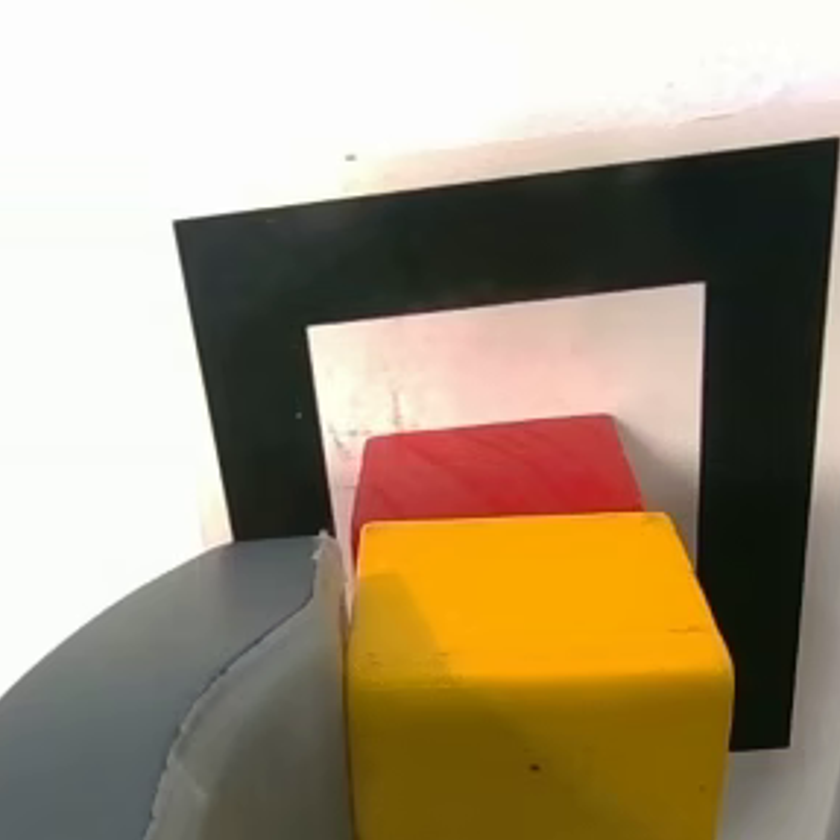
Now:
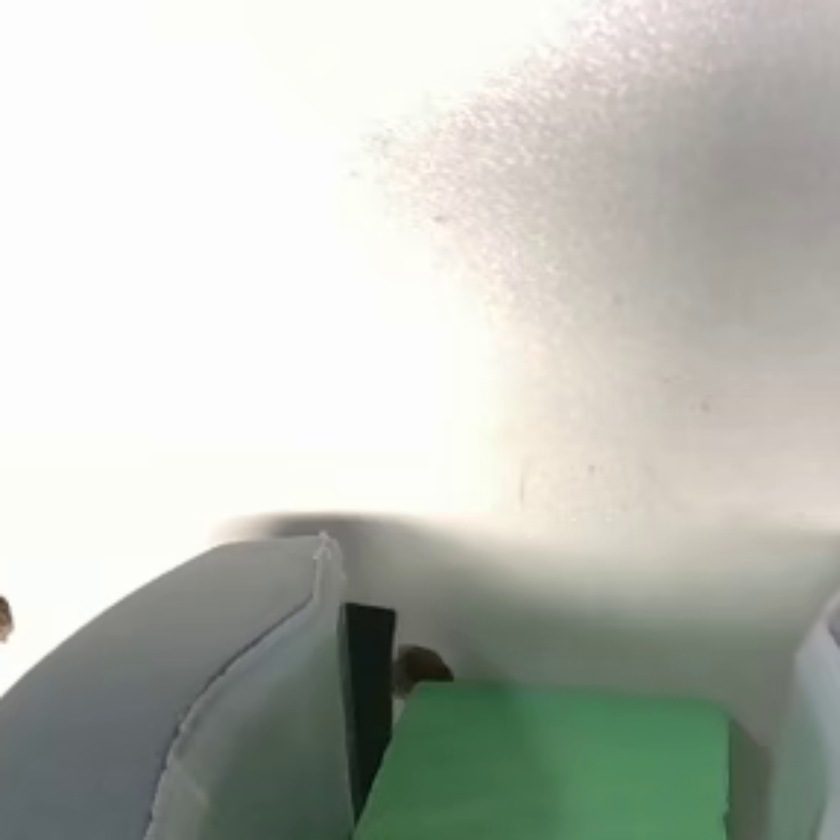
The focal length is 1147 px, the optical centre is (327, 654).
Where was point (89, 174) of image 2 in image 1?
out of view
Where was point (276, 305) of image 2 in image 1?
out of view
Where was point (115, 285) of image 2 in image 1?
out of view
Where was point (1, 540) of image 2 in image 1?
out of view
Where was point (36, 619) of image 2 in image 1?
out of view
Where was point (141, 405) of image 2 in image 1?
out of view
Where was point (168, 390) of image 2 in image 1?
out of view
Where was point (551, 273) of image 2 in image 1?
out of view
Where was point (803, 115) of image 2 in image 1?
out of view
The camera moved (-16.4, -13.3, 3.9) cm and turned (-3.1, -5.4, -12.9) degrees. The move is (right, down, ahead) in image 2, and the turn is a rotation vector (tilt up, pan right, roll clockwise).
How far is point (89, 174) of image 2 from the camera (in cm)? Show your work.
Same point in image 1: out of view, so can't triangulate
Depth ≈ 12.9 cm
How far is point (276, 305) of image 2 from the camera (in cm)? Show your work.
Same point in image 1: out of view, so can't triangulate
Depth ≈ 13.1 cm
